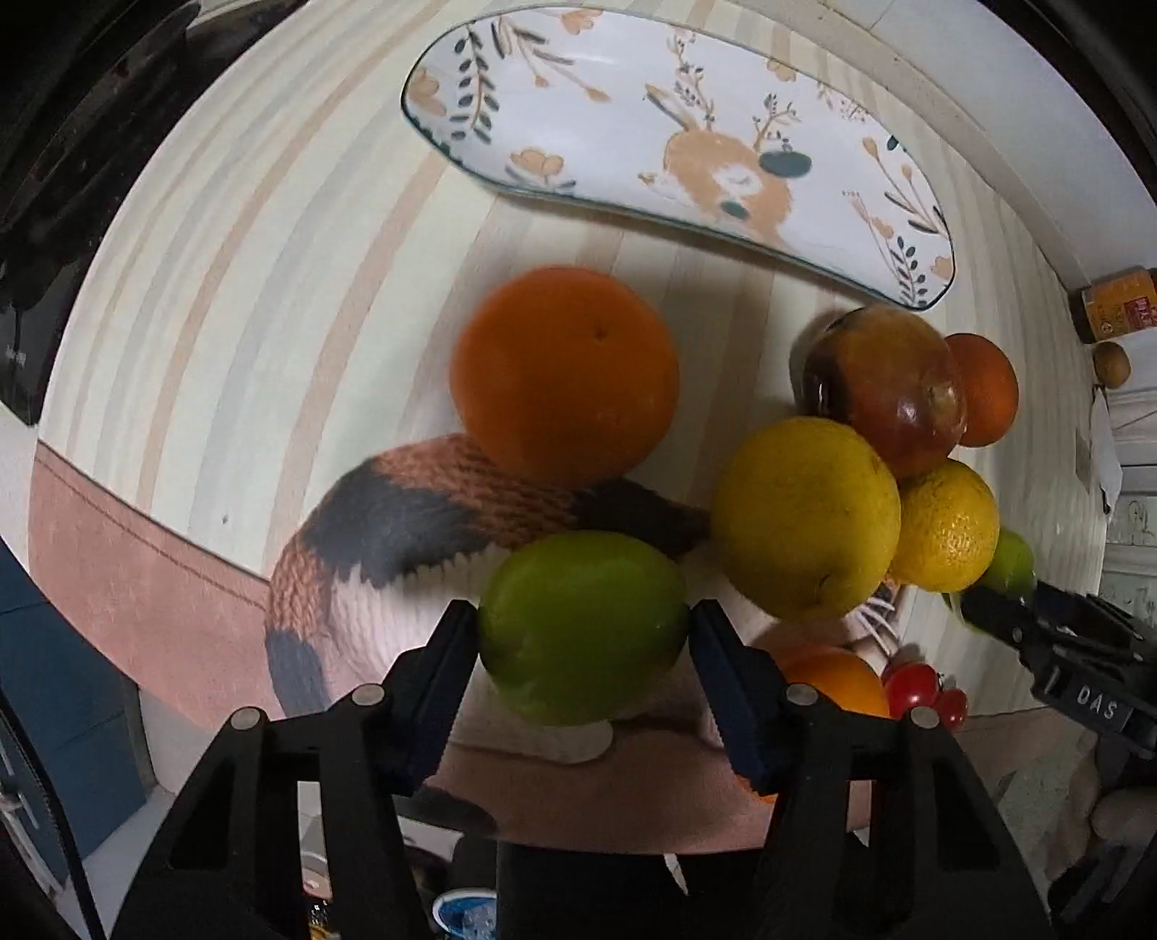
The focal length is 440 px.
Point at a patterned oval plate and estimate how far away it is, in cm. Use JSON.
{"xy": [624, 112], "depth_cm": 14.4}
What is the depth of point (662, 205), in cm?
14.1
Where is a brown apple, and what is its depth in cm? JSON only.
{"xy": [881, 373], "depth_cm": 11.3}
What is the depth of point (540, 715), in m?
0.110
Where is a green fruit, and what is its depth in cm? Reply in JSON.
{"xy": [584, 614], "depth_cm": 10.2}
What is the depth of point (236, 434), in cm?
13.1
